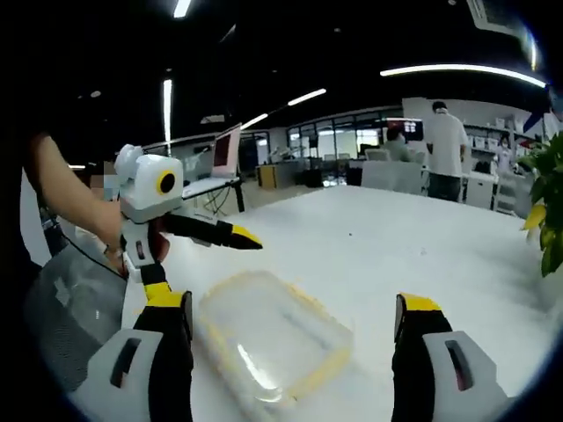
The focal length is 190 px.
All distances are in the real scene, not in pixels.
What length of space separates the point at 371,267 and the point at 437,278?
0.143 meters

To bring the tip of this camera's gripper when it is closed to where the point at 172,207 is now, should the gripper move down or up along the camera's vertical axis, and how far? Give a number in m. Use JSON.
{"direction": "up", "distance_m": 0.065}

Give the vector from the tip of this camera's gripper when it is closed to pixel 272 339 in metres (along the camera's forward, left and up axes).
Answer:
(0.084, 0.033, -0.114)

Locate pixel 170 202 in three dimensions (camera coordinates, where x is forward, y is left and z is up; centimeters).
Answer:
(18.9, 13.9, 1.4)

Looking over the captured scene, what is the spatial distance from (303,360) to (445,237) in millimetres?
471

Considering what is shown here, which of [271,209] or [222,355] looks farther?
[271,209]

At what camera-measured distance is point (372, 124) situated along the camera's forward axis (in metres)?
4.545

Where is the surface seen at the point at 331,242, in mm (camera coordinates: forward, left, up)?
(462, -109, -69)

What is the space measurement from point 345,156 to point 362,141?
708 millimetres

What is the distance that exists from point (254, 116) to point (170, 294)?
6216 millimetres

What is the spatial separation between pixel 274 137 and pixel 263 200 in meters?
2.786

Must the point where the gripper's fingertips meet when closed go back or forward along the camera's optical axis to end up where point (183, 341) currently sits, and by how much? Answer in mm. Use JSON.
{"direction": "back", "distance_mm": 68}

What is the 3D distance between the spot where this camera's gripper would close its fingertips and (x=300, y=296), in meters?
0.183

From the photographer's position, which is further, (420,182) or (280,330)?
(420,182)

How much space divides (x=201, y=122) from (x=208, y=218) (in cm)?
594.6

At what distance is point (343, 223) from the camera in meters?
0.567

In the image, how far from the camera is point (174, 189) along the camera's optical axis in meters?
0.186

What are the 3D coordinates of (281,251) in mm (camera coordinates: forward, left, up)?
(448, 17, -88)

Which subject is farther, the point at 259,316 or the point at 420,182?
the point at 420,182

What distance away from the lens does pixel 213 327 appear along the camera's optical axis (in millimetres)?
233

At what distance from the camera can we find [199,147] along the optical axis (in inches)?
210.09

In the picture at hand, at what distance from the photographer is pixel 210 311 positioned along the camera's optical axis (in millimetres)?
266

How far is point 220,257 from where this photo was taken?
1.463 ft

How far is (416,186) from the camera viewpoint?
1064 mm

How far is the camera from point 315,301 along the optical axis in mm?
275

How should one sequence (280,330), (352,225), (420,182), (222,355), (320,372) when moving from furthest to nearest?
(420,182) > (352,225) > (280,330) > (222,355) > (320,372)

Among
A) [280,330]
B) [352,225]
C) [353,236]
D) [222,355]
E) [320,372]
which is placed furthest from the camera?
[352,225]
